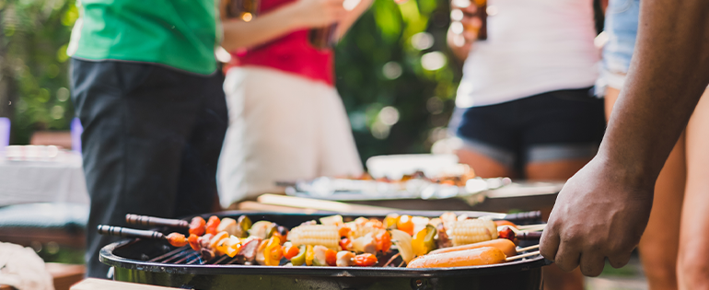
estimated depth of the sausage at (459, 259): 82.4 cm
depth excess of the white skirt at (282, 133) over pixel (613, 193): 114.7 cm
depth of the denim shorts at (533, 128): 162.2 cm
pixel (61, 40) depth estimate: 123.1 cm
pixel (130, 43)-pixel (656, 156) closer to camera: pixel (656, 156)
straight-line distance the white skirt at (282, 133) to the sausage at (459, 259): 115.3 cm
